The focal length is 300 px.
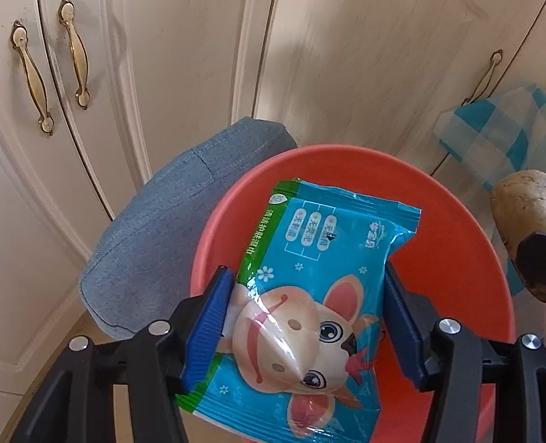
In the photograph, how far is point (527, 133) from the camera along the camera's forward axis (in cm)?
28.8

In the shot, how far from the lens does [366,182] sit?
0.218m

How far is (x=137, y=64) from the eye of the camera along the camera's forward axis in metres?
0.300

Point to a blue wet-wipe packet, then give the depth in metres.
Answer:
(309, 313), 0.107 metres

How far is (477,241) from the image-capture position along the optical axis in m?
0.184

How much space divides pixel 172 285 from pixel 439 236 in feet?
0.706

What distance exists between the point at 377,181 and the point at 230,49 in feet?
1.251

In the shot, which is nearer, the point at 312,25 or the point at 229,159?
the point at 229,159

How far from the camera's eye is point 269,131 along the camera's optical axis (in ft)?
0.843

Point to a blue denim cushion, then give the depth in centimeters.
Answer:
[184, 227], 20.8 centimeters

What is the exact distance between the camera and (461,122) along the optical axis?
0.390 metres

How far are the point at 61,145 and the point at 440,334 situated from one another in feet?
1.222

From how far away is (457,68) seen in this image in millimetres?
352

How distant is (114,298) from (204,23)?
14.76 inches

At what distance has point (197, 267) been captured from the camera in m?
0.137

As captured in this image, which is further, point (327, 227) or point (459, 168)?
point (459, 168)

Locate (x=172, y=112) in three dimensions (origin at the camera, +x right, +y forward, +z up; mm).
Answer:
(-162, 424, 167)

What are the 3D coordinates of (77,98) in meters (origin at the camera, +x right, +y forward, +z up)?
(-0.220, 0.250, 0.126)

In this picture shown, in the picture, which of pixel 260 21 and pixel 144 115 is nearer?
pixel 144 115
